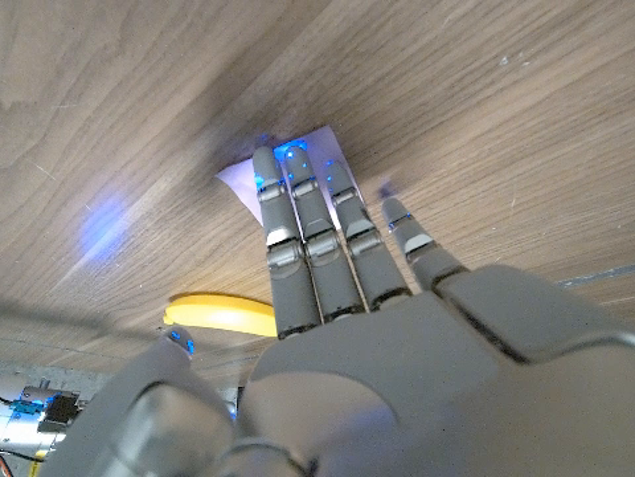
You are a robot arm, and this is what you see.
Operator: depth check: the spot at (154,107) vs the spot at (164,215), which is farther
Format: JSON
Robot: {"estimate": "spot at (164,215)"}
Operator: need distance the spot at (154,107) to the spot at (60,78)
Give it in cm. Roughly is fine. Format: JSON
Robot: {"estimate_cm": 4}
Operator: Camera distance of the spot at (246,94)? Give it in cm. Roughly is fine. Format: JSON
Robot: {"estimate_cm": 14}
Operator: Which sits further from the lens, the spot at (488,114) or the spot at (115,270)? Format: JSON
Robot: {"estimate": "spot at (115,270)"}
